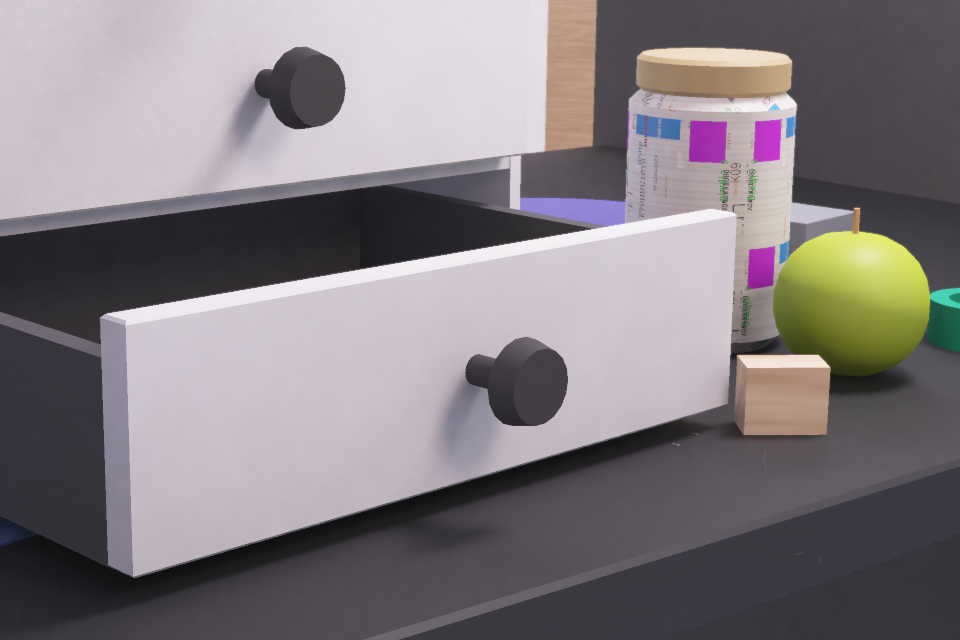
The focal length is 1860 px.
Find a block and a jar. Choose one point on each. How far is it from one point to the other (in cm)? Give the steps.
Block: pixel (782, 394), depth ≈ 66.8 cm
Jar: pixel (719, 160), depth ≈ 75.8 cm
Offset across the image ≈ 9.3 cm
Depth offset = 75.8 - 66.8 = 9.0 cm
Straight-line distance = √(offset across the image² + depth offset²) = √(9.3² + 9.0²) = 12.9 cm
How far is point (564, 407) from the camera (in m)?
0.615
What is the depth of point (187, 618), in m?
0.497
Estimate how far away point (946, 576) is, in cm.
122.2
